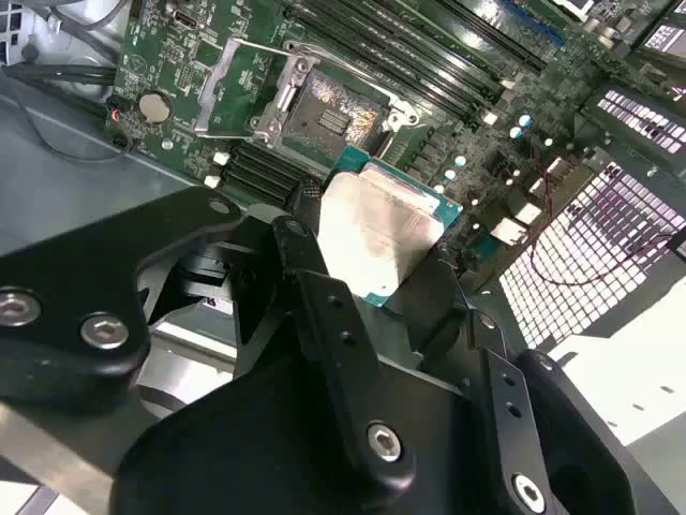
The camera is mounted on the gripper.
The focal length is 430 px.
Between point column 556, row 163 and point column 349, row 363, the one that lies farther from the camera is point column 556, row 163.
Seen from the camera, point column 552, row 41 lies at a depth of two hundred sixty-three millimetres.
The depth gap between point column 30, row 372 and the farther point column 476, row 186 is two hundred seventy millimetres.
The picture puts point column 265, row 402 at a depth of sixty-eight millimetres.
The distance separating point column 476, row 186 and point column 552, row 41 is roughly one hundred five millimetres.
